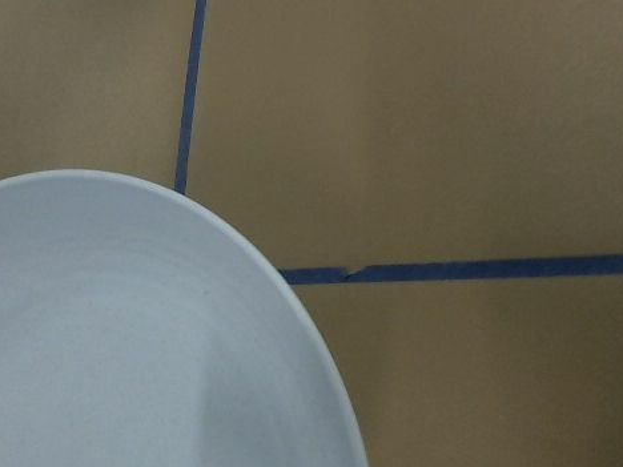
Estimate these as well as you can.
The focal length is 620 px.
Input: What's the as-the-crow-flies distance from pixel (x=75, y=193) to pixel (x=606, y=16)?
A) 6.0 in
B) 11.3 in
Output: B) 11.3 in
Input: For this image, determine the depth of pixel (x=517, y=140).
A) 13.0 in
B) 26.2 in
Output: A) 13.0 in
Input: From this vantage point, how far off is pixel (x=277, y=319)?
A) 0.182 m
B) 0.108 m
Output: A) 0.182 m
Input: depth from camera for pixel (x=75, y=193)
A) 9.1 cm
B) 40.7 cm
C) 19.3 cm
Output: C) 19.3 cm
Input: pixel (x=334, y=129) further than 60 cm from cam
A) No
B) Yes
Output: A) No
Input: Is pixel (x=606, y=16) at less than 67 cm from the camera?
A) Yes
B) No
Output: A) Yes
